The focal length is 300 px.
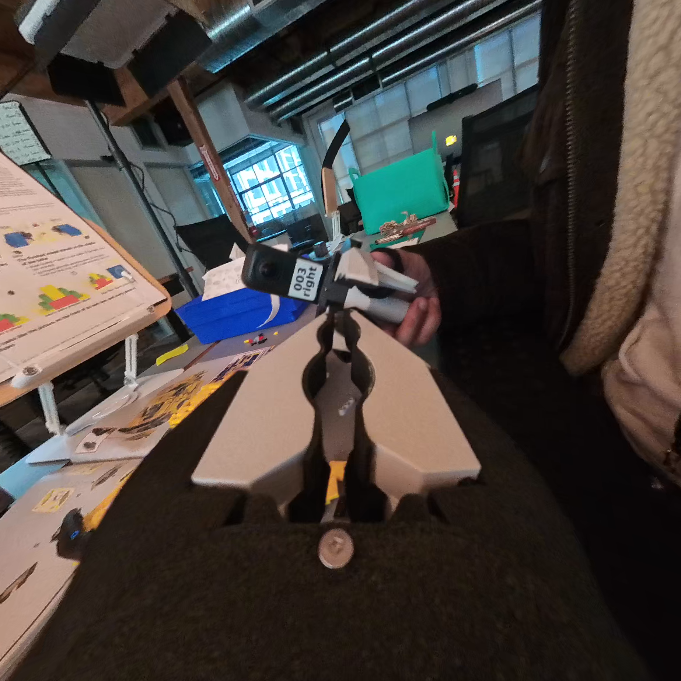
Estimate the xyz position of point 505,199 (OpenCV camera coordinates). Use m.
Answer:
(0.632, -0.535, 1.126)

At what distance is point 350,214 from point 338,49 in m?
2.627

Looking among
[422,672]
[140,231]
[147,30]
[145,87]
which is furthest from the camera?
[140,231]

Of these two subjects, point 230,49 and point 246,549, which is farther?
point 230,49

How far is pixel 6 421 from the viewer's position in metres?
1.792

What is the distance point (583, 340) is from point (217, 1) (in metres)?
4.179

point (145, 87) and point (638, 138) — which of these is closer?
point (638, 138)

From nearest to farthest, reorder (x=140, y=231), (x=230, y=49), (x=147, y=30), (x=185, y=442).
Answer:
1. (x=185, y=442)
2. (x=147, y=30)
3. (x=230, y=49)
4. (x=140, y=231)

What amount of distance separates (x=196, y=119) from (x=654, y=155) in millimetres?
5144

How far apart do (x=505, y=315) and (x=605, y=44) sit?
0.214 meters

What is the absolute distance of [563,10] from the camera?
0.661ft

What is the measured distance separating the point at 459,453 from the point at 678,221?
7.70 inches

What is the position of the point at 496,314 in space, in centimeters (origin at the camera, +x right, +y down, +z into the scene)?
(16.9, -2.7, 31.7)

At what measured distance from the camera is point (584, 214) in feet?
0.617

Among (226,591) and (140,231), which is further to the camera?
(140,231)

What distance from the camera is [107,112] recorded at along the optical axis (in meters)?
4.164

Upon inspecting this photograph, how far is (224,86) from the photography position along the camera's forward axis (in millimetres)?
4848

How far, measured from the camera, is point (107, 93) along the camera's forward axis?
71.7 cm

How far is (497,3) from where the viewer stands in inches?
171.77

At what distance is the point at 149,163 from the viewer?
187.06 inches

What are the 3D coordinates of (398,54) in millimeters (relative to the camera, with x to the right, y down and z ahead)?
(971, -4688, 4892)

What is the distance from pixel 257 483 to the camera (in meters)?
0.063

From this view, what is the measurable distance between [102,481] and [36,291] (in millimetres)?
313
